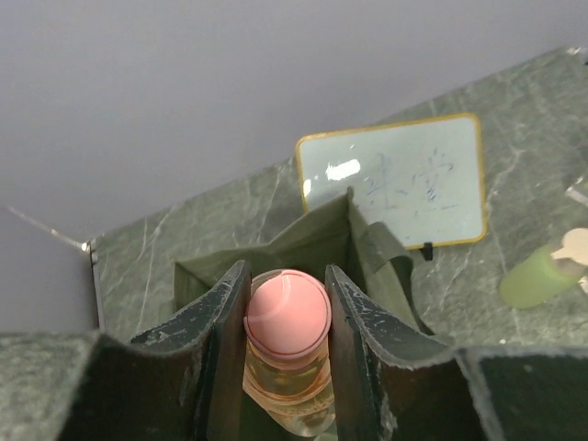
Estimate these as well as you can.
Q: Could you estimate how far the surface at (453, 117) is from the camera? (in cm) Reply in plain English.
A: The distance from the camera to the surface at (453, 117) comes out to 58.0 cm.
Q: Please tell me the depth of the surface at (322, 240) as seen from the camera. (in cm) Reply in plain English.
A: The range from the camera to the surface at (322, 240) is 44.0 cm.
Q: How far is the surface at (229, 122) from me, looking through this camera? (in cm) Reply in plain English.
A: The depth of the surface at (229, 122) is 62.9 cm.
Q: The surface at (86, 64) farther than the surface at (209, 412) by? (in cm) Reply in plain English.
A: The depth of the surface at (86, 64) minus the depth of the surface at (209, 412) comes out to 38.1 cm.
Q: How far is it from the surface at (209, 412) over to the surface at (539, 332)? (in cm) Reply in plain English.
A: Between the surface at (209, 412) and the surface at (539, 332), the distance is 63.4 cm.
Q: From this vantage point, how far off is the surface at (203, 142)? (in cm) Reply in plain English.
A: The depth of the surface at (203, 142) is 64.8 cm.
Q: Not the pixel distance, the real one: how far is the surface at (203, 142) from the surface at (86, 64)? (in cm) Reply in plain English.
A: The straight-line distance between the surface at (203, 142) and the surface at (86, 64) is 22.6 cm.
